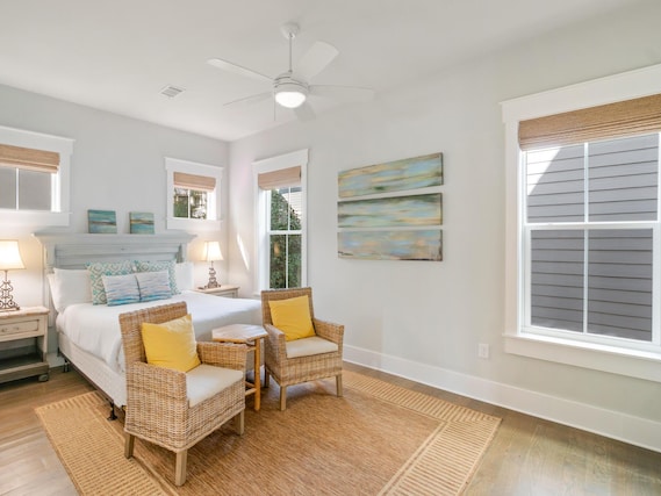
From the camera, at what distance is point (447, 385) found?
3.24 metres

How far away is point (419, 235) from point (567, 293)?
126cm

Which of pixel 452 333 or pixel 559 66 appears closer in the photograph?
pixel 559 66

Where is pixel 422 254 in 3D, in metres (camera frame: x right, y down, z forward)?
(0.86, 0.07, 3.37)

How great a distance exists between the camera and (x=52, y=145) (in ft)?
12.8

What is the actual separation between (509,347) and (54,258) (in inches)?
177

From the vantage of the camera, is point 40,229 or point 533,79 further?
point 40,229

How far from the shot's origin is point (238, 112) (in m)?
4.29

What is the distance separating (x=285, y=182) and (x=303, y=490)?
348cm

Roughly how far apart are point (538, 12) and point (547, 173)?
113 centimetres

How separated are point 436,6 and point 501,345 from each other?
256cm

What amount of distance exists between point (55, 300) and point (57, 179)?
1329 mm

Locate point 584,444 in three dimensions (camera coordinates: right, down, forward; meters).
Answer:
(1.70, 1.31, 2.39)

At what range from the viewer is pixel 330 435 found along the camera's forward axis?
2.53m

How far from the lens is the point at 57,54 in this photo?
299cm

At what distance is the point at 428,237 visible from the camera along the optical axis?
333cm

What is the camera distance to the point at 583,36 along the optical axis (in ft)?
8.36

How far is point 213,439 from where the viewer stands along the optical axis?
2.46 metres

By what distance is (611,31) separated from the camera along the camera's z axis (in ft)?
8.02

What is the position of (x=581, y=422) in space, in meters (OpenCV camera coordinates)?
(1.80, 1.25, 2.57)

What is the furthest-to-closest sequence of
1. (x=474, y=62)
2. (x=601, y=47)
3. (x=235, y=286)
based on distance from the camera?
(x=235, y=286) > (x=474, y=62) > (x=601, y=47)

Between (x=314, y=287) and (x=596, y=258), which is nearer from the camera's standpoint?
(x=596, y=258)

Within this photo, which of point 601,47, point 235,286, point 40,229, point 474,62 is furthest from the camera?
point 235,286
